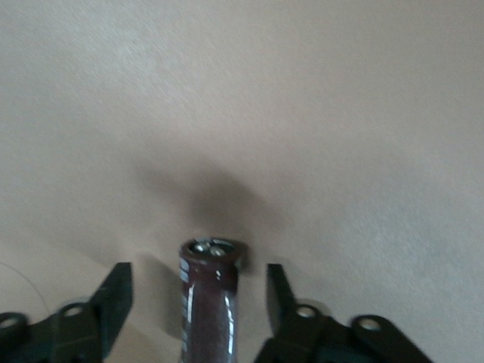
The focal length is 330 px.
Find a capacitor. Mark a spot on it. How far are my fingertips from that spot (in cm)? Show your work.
Where the fingertips would meet: pixel (198, 289), depth ≈ 16.4 cm
Capacitor: pixel (209, 301), depth ≈ 14.1 cm
Ahead = object depth - fingertip depth = 14.1 - 16.4 = -2.3 cm
Right of the fingertips ≈ 0.6 cm
Down from the fingertips ≈ -0.4 cm
Total distance = √(ahead² + right² + down²) = √((-2.3)² + 0.6² + (-0.4)²) = 2.4 cm
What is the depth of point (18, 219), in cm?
17.2
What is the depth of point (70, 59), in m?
0.161
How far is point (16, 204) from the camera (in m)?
0.171
